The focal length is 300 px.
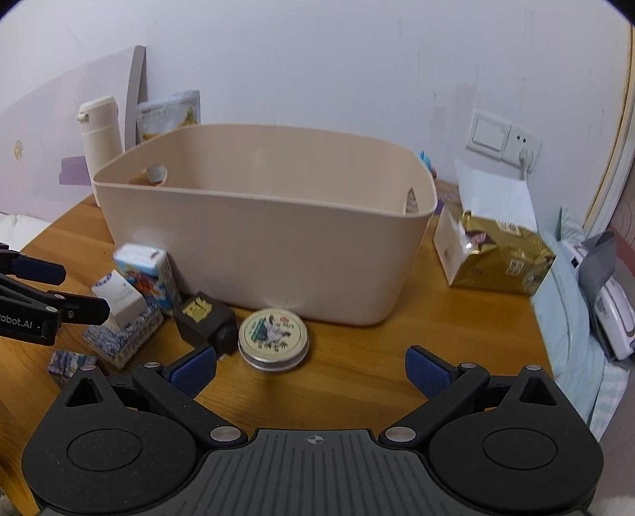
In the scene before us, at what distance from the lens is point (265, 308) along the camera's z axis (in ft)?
0.803

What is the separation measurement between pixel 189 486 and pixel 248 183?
1.250ft

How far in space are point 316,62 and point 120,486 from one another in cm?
65.4

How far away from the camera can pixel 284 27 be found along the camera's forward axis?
441 millimetres

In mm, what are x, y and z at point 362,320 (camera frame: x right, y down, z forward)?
(38, 34, 241)

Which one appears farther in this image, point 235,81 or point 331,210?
point 235,81

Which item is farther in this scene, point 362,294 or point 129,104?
point 129,104

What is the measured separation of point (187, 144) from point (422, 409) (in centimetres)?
39.3

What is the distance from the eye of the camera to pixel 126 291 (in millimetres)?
210

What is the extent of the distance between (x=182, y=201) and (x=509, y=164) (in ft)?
2.116

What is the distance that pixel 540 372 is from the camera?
0.074m

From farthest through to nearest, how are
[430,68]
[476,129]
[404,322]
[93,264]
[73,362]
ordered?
[476,129] → [430,68] → [93,264] → [404,322] → [73,362]

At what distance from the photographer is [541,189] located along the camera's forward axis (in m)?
0.518

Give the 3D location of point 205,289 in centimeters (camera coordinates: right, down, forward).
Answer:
(-9.3, 0.9, 23.9)

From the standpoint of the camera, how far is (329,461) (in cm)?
4.9

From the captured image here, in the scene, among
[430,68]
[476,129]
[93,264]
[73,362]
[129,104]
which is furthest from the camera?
[129,104]

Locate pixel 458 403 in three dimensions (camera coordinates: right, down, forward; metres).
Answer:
(0.038, 0.033, 0.068)

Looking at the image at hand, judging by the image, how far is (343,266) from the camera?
0.651 feet

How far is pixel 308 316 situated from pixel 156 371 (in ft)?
0.542

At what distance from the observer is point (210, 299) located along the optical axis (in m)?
0.222

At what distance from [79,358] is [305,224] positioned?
202 mm

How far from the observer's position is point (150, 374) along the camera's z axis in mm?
79
